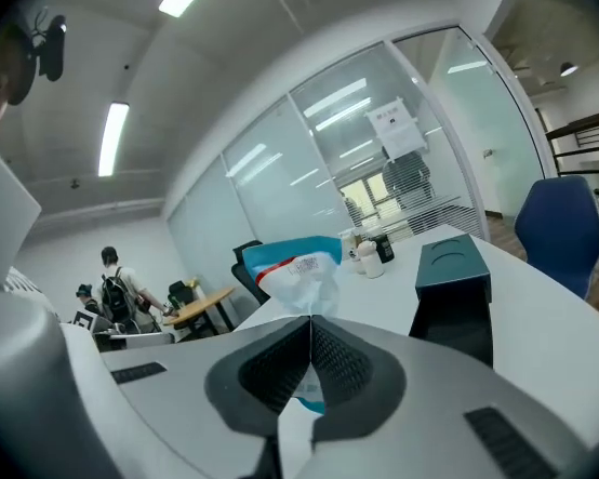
Operator: What's the depth of pixel <181, 264> in this frame? Roughly is fine.
Robot: 300cm or so.
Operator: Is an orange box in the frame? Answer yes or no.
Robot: No
Operator: Along the viewing direction, how far away is the packet? Roughly is fine.
Robot: Somewhere near 13cm.
